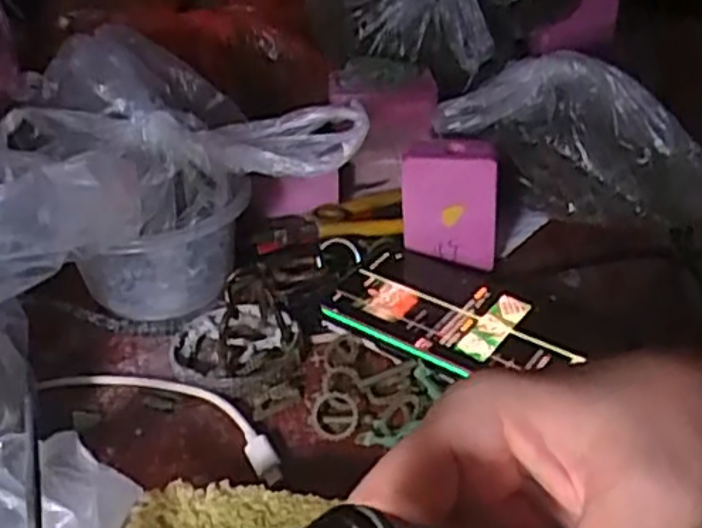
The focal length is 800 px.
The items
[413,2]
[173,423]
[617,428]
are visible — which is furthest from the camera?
[413,2]

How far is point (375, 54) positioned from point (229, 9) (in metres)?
0.12

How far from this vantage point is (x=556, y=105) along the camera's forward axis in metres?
0.54

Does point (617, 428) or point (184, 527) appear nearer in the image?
point (617, 428)

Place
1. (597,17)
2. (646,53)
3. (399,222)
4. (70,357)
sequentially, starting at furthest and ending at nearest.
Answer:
(646,53), (597,17), (399,222), (70,357)

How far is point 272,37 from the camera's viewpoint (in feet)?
1.96

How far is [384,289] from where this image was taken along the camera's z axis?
457mm

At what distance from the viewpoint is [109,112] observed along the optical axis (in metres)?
0.44

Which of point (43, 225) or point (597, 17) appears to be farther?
point (597, 17)

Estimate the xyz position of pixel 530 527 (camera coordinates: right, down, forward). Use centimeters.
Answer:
(5.1, 7.5, 22.8)

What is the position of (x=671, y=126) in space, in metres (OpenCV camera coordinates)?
(0.202, -0.087, 0.509)

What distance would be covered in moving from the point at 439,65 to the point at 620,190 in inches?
6.72

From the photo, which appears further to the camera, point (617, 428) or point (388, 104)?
point (388, 104)

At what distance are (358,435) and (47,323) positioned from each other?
178mm

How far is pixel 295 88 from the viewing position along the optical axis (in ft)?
2.05

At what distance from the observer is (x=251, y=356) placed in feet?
1.38

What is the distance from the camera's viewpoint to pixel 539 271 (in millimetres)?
504

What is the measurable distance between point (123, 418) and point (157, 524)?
0.11 meters

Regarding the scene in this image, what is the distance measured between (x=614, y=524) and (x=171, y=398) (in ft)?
0.86

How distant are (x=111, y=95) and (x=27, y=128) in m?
0.05

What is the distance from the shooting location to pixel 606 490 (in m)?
0.20

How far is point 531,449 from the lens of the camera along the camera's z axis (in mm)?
205

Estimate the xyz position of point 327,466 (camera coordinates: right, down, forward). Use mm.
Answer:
(-11, 91, 360)
